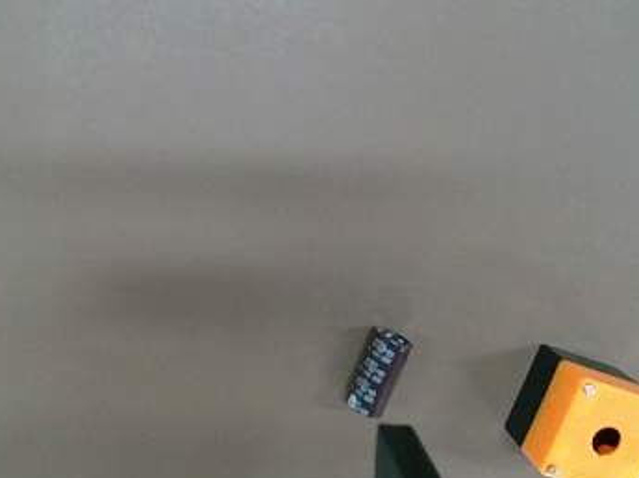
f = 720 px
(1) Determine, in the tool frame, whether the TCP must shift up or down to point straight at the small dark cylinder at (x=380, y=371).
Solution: Go down.
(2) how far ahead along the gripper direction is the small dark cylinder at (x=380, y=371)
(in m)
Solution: 0.347 metres.
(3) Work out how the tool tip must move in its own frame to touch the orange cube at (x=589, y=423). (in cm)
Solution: Shift 27.2 centimetres right, 14.7 centimetres down and 31.4 centimetres forward.
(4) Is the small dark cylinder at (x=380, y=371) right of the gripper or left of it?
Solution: Right, I think.
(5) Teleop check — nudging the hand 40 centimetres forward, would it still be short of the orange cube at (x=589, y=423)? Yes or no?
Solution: No.
